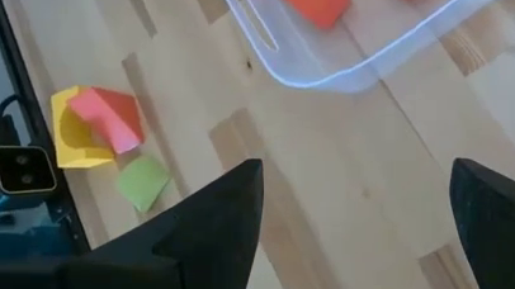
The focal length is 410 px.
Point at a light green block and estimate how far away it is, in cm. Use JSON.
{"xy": [143, 179], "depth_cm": 31.4}
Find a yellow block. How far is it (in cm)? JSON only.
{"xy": [79, 154], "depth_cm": 31.8}
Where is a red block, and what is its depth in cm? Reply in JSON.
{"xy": [104, 107], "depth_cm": 31.8}
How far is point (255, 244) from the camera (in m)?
0.098
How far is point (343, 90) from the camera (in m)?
0.276
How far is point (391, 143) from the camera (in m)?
0.269
